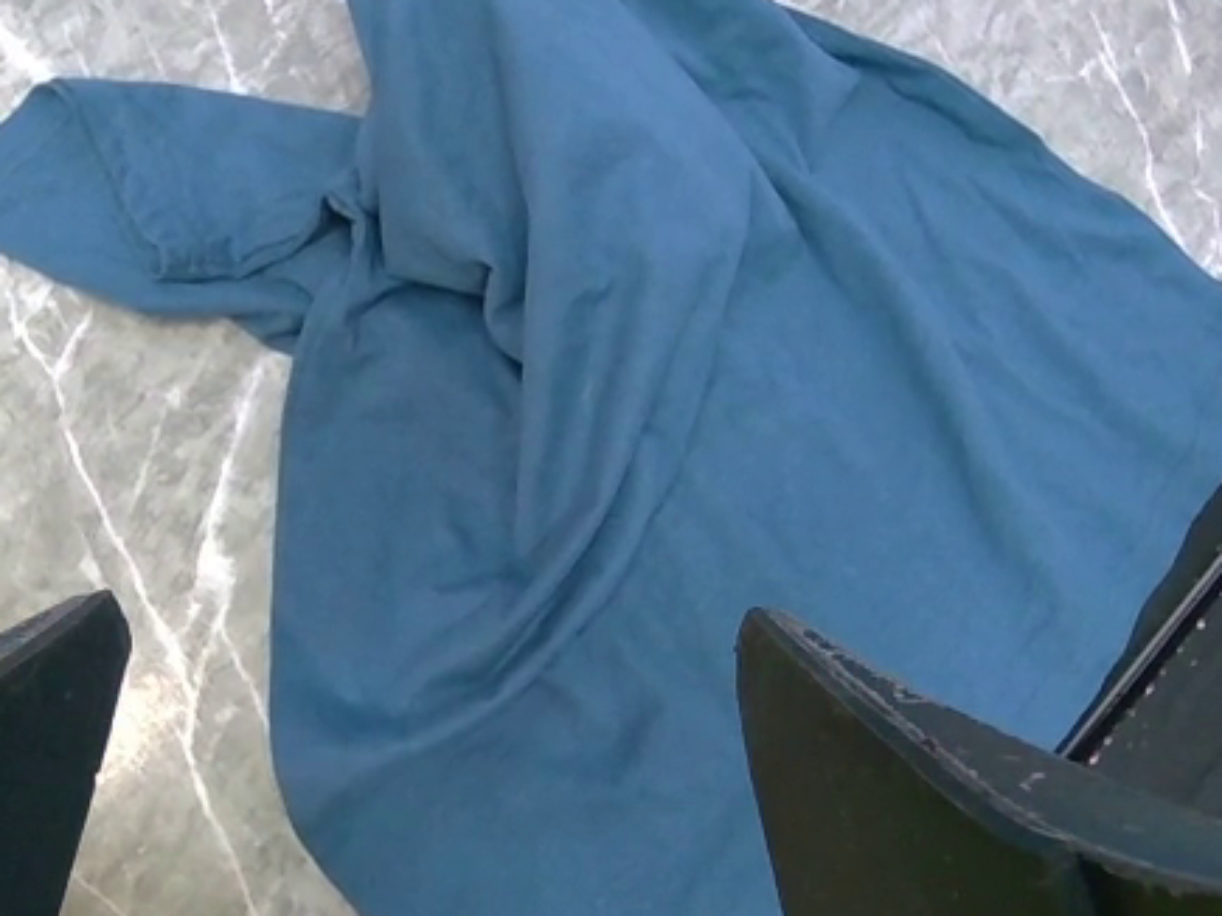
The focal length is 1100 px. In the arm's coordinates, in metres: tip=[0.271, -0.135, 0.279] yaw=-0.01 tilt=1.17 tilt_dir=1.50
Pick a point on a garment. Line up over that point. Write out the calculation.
Garment: pixel (681, 307)
Spot straight below the gripper: (344, 739)
Gap right in the image ≈ 0.109 m
Gap up in the image ≈ 0.148 m
Image right, in the arm's axes = (cos(yaw), sin(yaw)) = (cos(-0.01), sin(-0.01)) = (1.000, -0.010)
Image up, in the arm's axes = (-sin(yaw), cos(yaw)) = (0.010, 1.000)
Move = gap right · image right + gap up · image up = 0.109 · (1.000, -0.010) + 0.148 · (0.010, 1.000) = (0.110, 0.147) m
Target = tip + move = (0.271, -0.135) + (0.110, 0.147) = (0.381, 0.012) m
Length of the move = √(0.110² + 0.147²) = 0.184 m
Lined up to begin with (within 0.02 m)? 0.184 ≥ 0.02, so no
